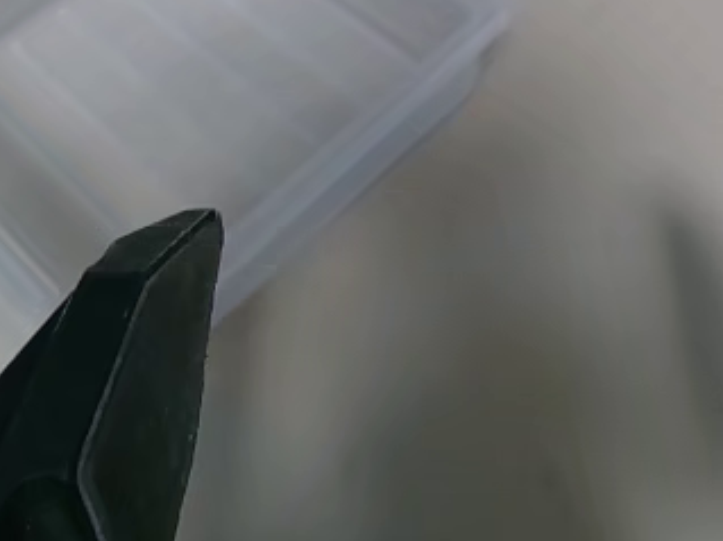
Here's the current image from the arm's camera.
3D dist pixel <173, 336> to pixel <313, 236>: 5.4 cm.
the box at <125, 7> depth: 18.1 cm.
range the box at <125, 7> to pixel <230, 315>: 7.3 cm.
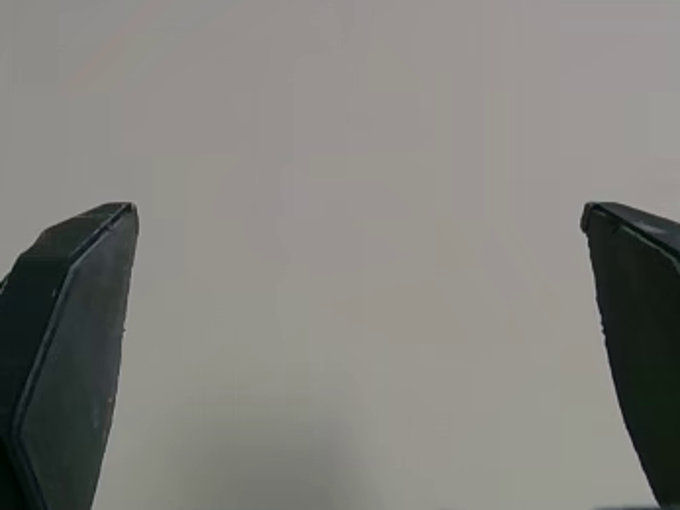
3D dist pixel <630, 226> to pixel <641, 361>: 1.9 cm.
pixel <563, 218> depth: 24.7 cm.
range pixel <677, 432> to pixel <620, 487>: 9.3 cm.
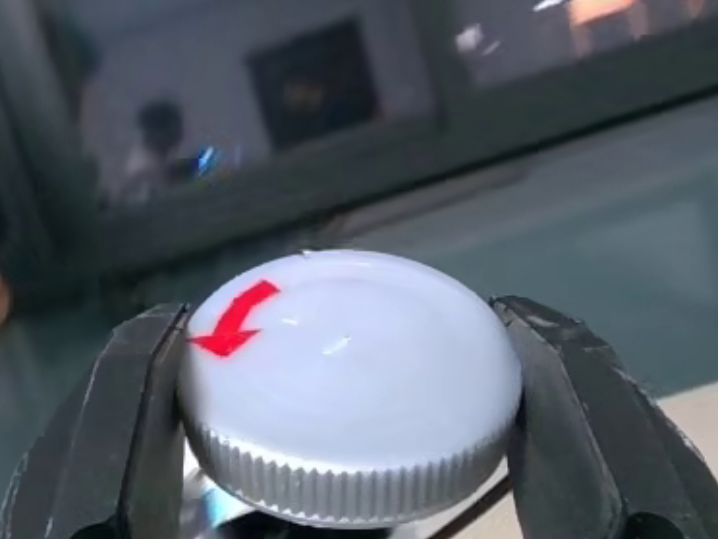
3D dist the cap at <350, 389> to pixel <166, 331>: 3.1 cm.
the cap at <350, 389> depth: 12.0 cm.
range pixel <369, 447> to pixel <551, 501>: 2.7 cm.
